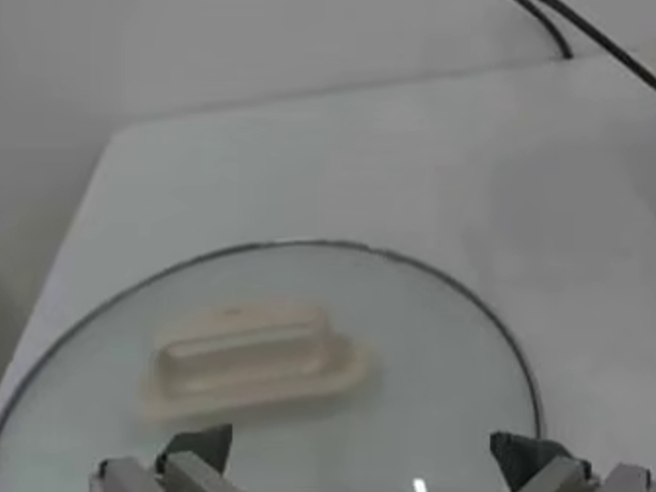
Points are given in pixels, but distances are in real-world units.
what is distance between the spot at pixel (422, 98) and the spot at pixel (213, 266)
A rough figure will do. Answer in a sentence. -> Measured in 3D, the distance from the spot at pixel (422, 98) to the spot at pixel (213, 266) is 11 inches.
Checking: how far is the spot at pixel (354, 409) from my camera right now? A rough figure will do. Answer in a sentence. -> From the viewpoint of this photo, the spot at pixel (354, 409) is 12 inches away.
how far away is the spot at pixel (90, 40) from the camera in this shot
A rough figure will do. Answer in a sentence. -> The spot at pixel (90, 40) has a depth from the camera of 22 inches.
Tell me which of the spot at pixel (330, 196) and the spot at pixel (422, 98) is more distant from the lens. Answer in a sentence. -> Comparing the spot at pixel (422, 98) and the spot at pixel (330, 196), the more distant object is the spot at pixel (422, 98).
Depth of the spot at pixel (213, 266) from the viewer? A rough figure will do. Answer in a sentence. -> Measured from the camera, the spot at pixel (213, 266) is 16 inches away.
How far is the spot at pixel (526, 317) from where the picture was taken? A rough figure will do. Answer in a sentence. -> The camera is separated from the spot at pixel (526, 317) by 14 inches.
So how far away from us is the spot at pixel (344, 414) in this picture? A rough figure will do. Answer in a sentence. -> Relative to the camera, the spot at pixel (344, 414) sits at a depth of 12 inches.
